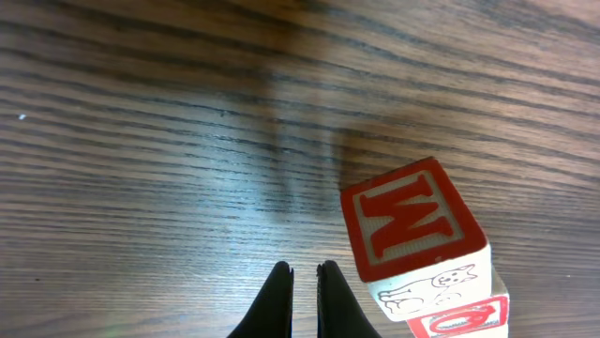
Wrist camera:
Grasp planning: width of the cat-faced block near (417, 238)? To fit around the cat-faced block near (417, 238), the fingers should spread 2.9 cm.
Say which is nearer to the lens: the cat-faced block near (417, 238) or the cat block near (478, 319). Comparing how far the cat-faced block near (417, 238) and the cat block near (478, 319) are from the camera, the nearer is the cat-faced block.
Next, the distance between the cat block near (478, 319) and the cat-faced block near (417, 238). The straight-line distance between the cat block near (478, 319) and the cat-faced block near (417, 238) is 4.7 cm.
